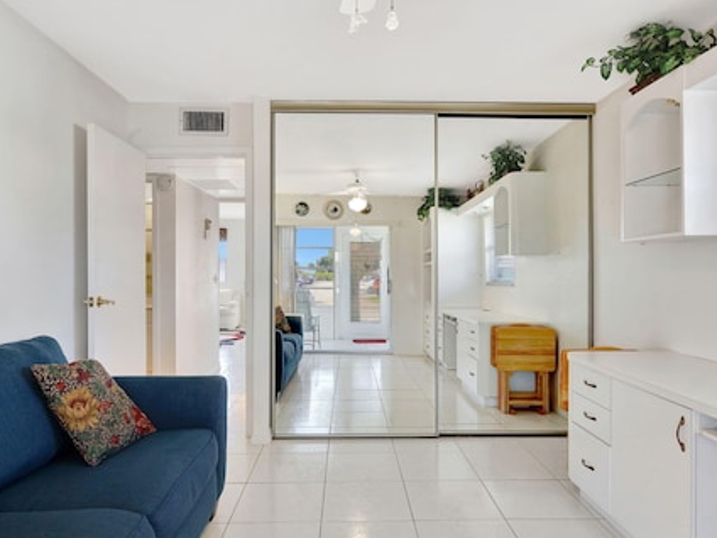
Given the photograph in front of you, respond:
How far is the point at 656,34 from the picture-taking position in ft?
7.88

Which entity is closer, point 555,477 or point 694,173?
point 694,173

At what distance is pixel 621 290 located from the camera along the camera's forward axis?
124 inches

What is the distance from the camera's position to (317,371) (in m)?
5.43

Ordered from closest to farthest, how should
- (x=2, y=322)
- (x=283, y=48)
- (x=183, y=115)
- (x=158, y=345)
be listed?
(x=2, y=322)
(x=283, y=48)
(x=183, y=115)
(x=158, y=345)

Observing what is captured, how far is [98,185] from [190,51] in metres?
0.98

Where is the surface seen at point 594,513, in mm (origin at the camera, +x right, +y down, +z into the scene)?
(1191, 1238, 2380)

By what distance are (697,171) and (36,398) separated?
2985 mm

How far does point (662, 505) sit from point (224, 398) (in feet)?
6.42

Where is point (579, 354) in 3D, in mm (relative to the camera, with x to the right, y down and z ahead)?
(1211, 473, 2611)

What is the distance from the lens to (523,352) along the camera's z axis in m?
3.89

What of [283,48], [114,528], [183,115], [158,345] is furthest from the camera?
[158,345]

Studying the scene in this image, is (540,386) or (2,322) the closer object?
(2,322)

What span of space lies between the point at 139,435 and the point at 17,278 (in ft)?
3.40

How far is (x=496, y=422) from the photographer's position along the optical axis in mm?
3817

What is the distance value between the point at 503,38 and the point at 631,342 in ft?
6.53

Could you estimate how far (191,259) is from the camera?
197 inches

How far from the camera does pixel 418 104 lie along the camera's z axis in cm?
350

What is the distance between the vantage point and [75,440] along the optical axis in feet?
6.08

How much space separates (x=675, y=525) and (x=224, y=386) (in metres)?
2.01

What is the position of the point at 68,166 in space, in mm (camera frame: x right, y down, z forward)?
(-1726, -604, 2831)

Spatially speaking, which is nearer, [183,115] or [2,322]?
[2,322]

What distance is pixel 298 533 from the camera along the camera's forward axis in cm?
218
